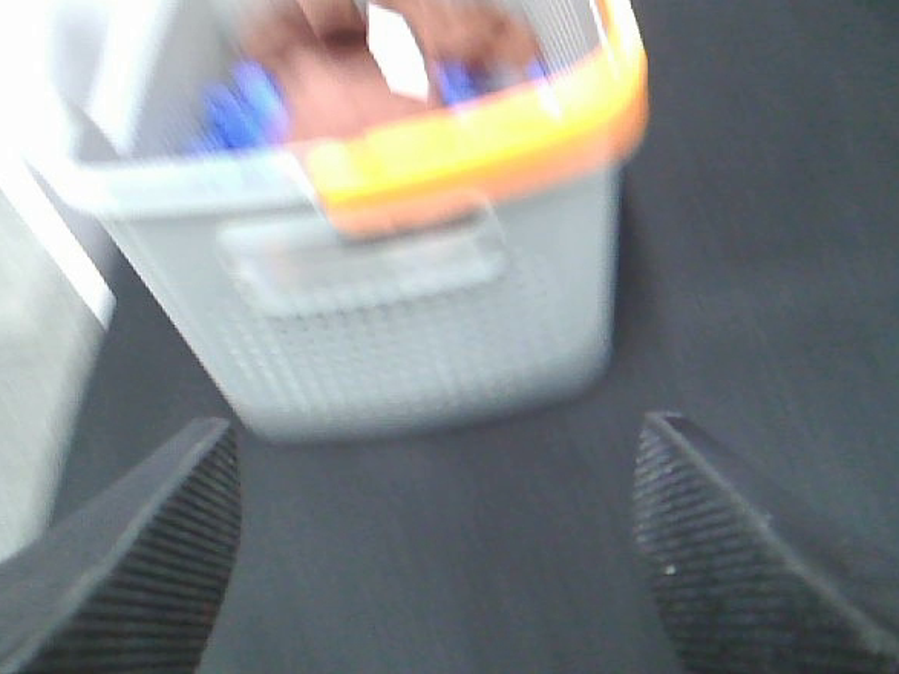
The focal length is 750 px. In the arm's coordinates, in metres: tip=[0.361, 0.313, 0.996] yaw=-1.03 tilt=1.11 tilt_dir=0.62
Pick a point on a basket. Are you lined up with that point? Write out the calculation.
Basket: pixel (423, 323)
Where the gripper would land if lowered straight down: below the picture
Offset right in the picture ~ -0.029 m
Offset up in the picture ~ 0.177 m
Picture right, in the arm's axes = (cos(yaw), sin(yaw)) = (cos(-1.03), sin(-1.03)) = (0.515, -0.857)
Picture up, in the arm's axes = (-sin(yaw), cos(yaw)) = (0.857, 0.515)
Move = offset right * picture right + offset up * picture up = -0.029 * (0.515, -0.857) + 0.177 * (0.857, 0.515) = (0.137, 0.116) m
Goal = tip + move = (0.361, 0.313) + (0.137, 0.116) = (0.498, 0.429) m
Distance to move = sqrt(0.137**2 + 0.116**2) = 0.180 m
Lined up (within 0.02 m)? 0.180 >= 0.02, so no
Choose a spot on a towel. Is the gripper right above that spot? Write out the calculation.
Towel: pixel (331, 68)
Where the gripper would land if lowered straight down: below the picture
Offset right in the picture ~ -0.092 m
Offset up in the picture ~ 0.394 m
Picture right, in the arm's axes = (cos(yaw), sin(yaw)) = (cos(-1.03), sin(-1.03)) = (0.515, -0.857)
Picture up, in the arm's axes = (-sin(yaw), cos(yaw)) = (0.857, 0.515)
Move = offset right * picture right + offset up * picture up = -0.092 * (0.515, -0.857) + 0.394 * (0.857, 0.515) = (0.290, 0.282) m
Goal = tip + move = (0.361, 0.313) + (0.290, 0.282) = (0.651, 0.595) m
Distance to move = sqrt(0.290**2 + 0.282**2) = 0.405 m
Lined up (within 0.02 m)? 0.405 >= 0.02, so no
